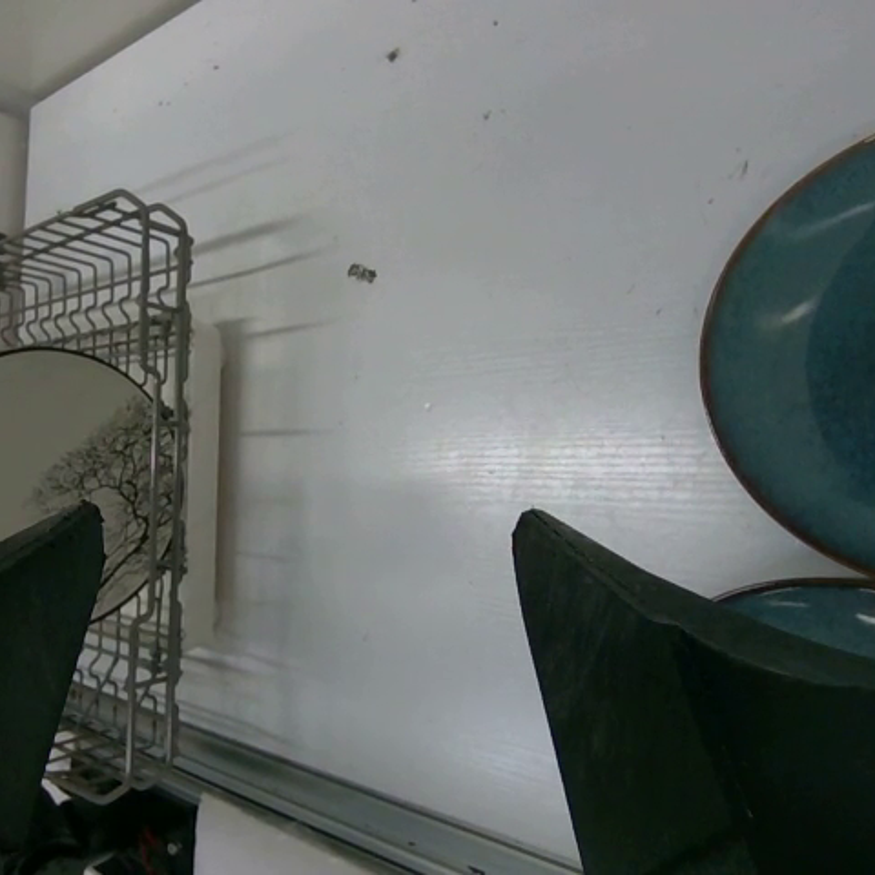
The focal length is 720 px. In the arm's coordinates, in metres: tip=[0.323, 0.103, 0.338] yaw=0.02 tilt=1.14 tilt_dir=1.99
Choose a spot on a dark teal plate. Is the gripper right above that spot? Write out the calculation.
Dark teal plate: pixel (801, 336)
Where the gripper would land: (705, 522)
Error right in the picture ≈ 0.054 m
Error up in the picture ≈ 0.093 m
Picture right, in the arm's axes = (cos(yaw), sin(yaw)) = (cos(0.02), sin(0.02)) = (1.000, 0.020)
Picture up, in the arm's axes = (-sin(yaw), cos(yaw)) = (-0.020, 1.000)
Move = error right × picture right + error up × picture up = 0.054 × (1.000, 0.020) + 0.093 × (-0.020, 1.000) = (0.052, 0.094) m
Target = tip + move = (0.323, 0.103) + (0.052, 0.094) = (0.375, 0.197) m
Length of the move = √(0.052² + 0.094²) = 0.107 m
Lined up (within 0.02 m)? 0.107 ≥ 0.02, so no
